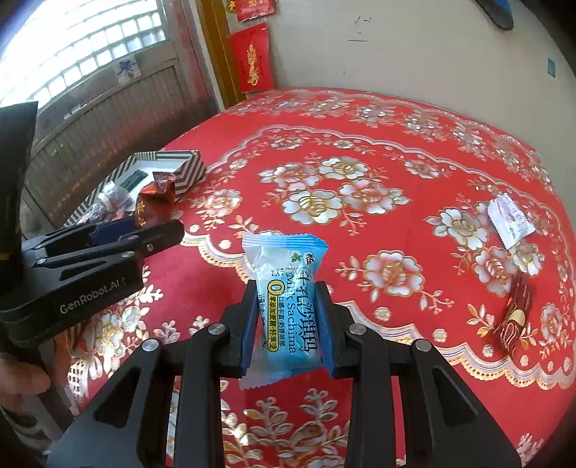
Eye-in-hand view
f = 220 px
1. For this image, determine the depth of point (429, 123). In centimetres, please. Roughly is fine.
33 centimetres
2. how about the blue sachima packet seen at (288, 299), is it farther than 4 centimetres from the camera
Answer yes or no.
yes
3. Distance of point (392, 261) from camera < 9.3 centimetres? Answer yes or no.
no
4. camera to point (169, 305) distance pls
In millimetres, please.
170 millimetres
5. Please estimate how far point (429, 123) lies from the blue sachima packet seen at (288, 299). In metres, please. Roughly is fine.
0.44 metres
